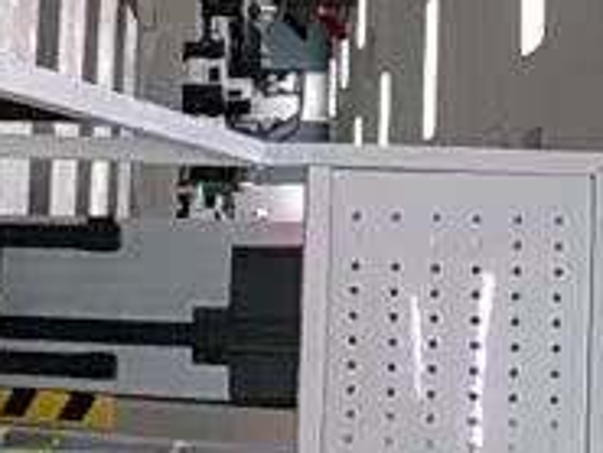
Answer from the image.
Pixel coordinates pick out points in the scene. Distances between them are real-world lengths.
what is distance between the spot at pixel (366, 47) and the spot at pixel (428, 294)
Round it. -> 7.3 m.
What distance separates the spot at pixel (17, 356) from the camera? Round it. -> 1.6 m.
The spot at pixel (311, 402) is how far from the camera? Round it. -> 0.5 m.
